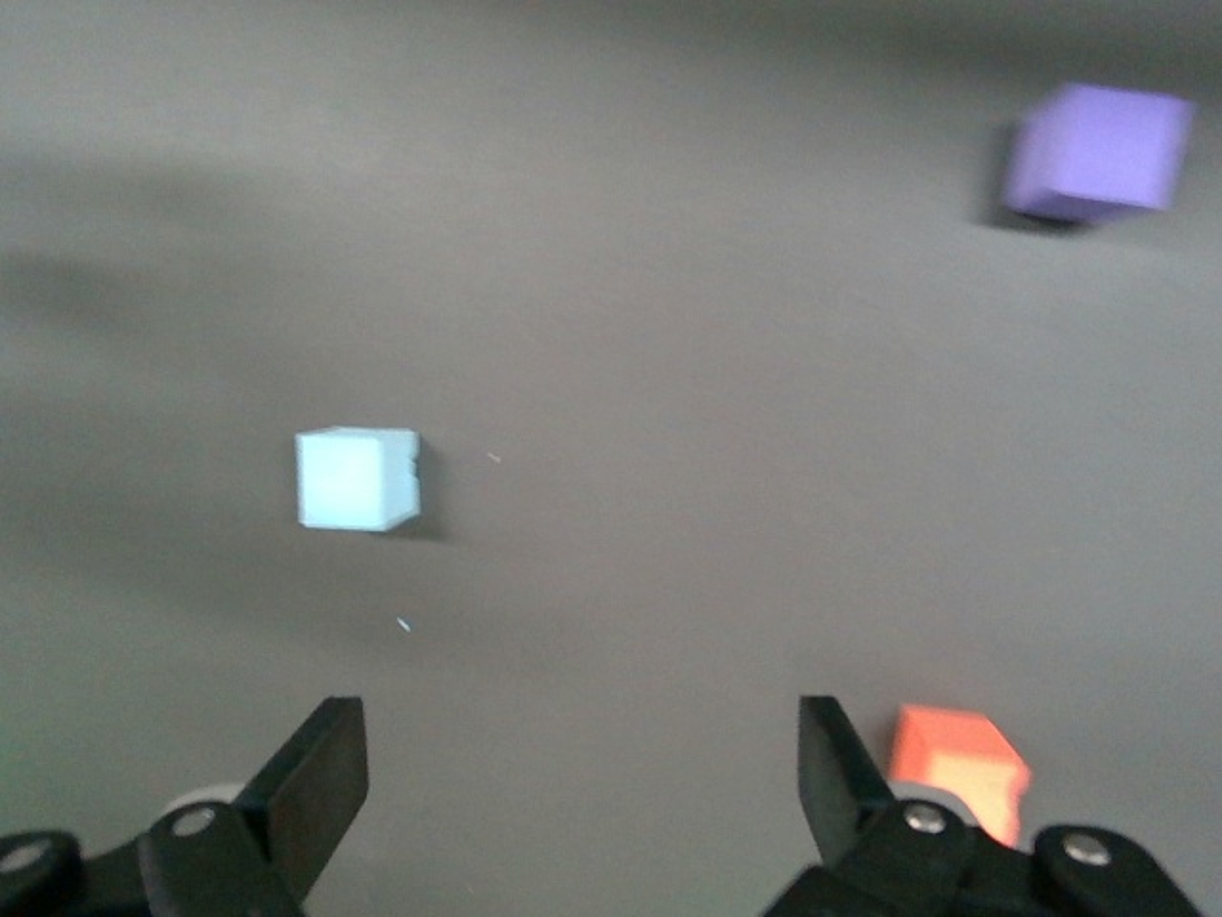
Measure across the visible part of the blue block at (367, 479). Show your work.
Actual size ≈ 7.9 cm
Edges: (298, 479), (415, 479)
Apparent size = 415 − 298 = 117 px
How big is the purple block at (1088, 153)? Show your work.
Actual size ≈ 10.6 cm
Edges: (1016, 143), (1178, 166)
Apparent size = √((1178 − 1016)² + (166 − 143)²) = 164 px
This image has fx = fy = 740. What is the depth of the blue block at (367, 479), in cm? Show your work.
Depth = focal length × actual size / apparent size = 740 × 7.9 / 117 = 50.0 cm
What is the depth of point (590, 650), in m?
0.55
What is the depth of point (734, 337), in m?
0.51
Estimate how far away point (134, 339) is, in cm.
55.2
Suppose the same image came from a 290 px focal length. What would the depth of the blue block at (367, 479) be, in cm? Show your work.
Depth = focal length × actual size / apparent size = 290 × 7.9 / 117 = 19.6 cm
